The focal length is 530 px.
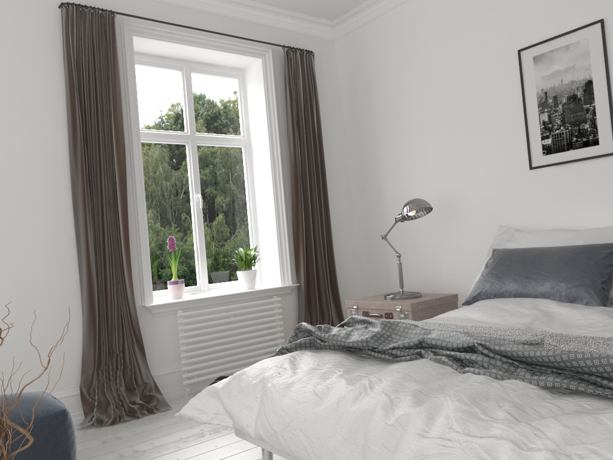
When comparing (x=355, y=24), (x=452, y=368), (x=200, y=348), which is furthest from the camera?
(x=355, y=24)

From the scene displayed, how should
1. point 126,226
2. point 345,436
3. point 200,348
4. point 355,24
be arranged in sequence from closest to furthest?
point 345,436
point 126,226
point 200,348
point 355,24

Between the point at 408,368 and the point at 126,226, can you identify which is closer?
the point at 408,368

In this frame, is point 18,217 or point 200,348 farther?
point 200,348

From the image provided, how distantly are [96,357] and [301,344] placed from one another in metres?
1.68

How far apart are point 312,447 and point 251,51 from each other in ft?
11.6

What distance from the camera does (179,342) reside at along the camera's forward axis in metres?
3.74

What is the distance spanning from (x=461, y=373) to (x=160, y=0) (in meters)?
3.46

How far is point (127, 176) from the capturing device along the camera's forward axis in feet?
12.1

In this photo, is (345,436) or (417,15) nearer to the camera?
(345,436)

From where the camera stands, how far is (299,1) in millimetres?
4435

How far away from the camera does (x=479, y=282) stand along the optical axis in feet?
10.4

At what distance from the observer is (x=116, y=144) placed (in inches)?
141

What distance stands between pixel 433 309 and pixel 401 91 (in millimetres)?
1855

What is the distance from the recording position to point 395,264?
4547mm

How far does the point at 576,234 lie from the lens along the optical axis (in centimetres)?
309

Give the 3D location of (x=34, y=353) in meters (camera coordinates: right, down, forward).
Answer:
(-1.67, 0.76, 3.26)

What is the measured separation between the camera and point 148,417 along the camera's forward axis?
3.35 metres

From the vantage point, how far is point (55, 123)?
11.3ft

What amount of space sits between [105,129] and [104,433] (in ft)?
6.32

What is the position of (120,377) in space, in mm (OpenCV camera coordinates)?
(-1199, 952, 3423)

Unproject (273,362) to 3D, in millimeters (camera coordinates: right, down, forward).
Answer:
(-138, 548, 2204)

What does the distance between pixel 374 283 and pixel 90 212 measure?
247 cm
